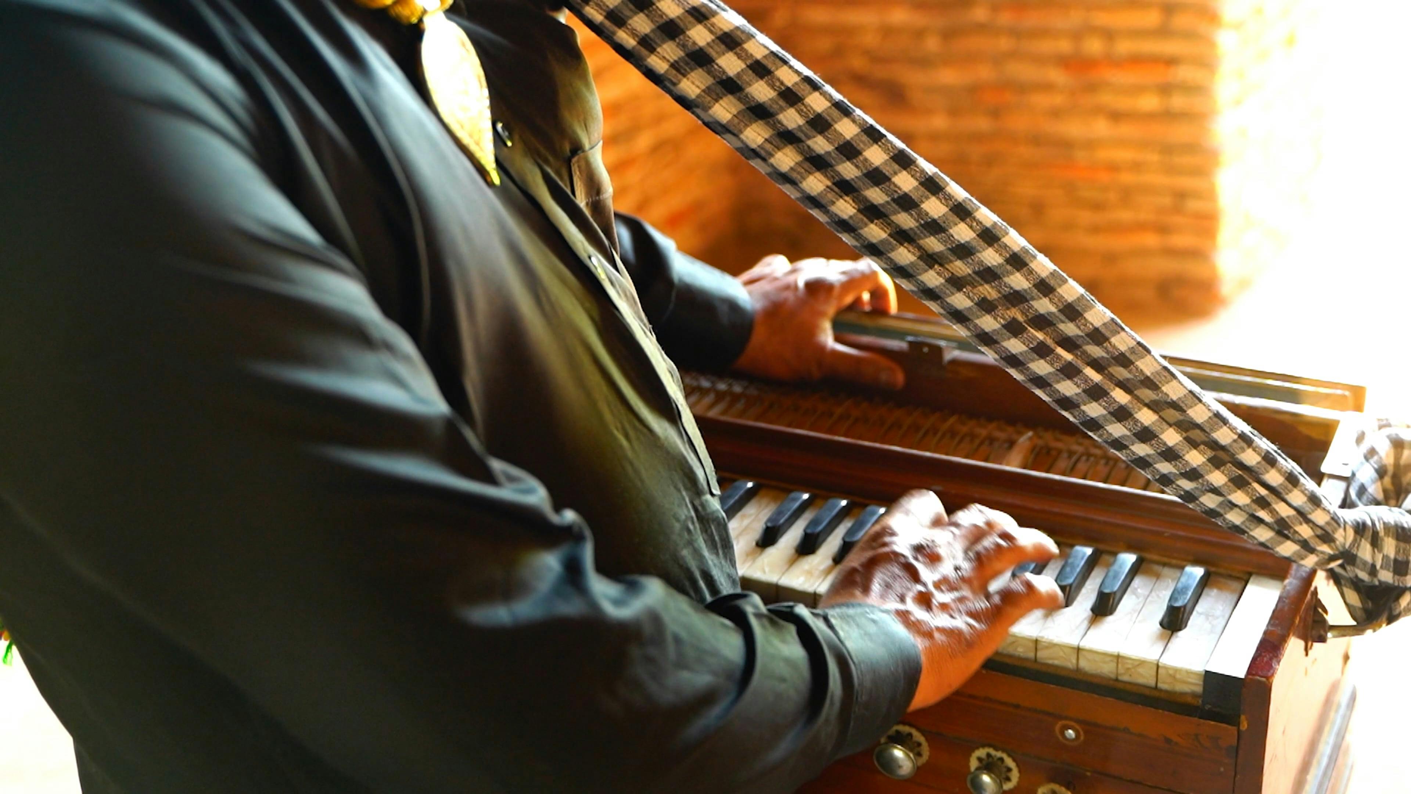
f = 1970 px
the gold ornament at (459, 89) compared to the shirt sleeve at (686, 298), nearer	gold ornament
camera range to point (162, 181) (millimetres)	714
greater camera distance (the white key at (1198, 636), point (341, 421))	white key at (1198, 636)
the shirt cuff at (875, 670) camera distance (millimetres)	900
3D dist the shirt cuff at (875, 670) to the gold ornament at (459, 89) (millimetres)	320
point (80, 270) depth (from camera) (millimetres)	712
